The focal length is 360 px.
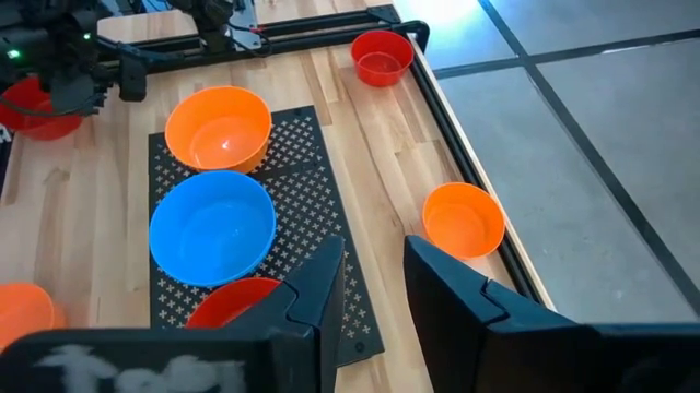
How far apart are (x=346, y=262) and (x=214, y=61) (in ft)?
1.75

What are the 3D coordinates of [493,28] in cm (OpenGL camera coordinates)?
(86.7, 99.7, -212.0)

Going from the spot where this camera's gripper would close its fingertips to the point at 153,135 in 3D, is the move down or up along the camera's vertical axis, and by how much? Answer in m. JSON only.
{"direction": "up", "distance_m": 0.094}

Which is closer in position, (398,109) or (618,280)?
(398,109)

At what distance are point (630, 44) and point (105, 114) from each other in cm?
265.5

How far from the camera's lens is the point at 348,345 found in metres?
0.35

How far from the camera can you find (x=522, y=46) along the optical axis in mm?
2047

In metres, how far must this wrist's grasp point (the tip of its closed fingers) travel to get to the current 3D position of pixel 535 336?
0.06

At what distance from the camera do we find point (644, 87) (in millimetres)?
1907

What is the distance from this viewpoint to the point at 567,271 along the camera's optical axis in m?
1.39

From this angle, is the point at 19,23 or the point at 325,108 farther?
the point at 325,108

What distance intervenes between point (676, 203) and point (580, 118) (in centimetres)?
55.7

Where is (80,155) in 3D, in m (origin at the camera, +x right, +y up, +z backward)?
(-0.449, 0.067, -0.593)

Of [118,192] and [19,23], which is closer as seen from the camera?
[19,23]

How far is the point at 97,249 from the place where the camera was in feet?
1.70

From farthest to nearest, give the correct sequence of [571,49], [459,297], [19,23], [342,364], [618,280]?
[571,49] → [618,280] → [19,23] → [342,364] → [459,297]

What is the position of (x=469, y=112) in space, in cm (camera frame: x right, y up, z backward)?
(60.2, 41.1, -177.4)

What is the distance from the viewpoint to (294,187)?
0.43 m

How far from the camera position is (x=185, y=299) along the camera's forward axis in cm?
36.1

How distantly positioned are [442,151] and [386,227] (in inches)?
7.09

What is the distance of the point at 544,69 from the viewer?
1.96m

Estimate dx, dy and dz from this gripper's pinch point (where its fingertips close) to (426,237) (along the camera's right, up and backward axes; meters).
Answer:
(0.107, -0.046, -0.437)

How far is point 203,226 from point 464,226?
375 millimetres

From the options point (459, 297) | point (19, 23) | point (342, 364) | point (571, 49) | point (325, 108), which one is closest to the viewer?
point (459, 297)

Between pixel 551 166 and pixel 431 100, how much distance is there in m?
1.24

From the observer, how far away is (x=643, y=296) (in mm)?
1359

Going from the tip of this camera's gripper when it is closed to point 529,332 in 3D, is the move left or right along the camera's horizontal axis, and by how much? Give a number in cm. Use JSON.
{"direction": "right", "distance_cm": 1.7}
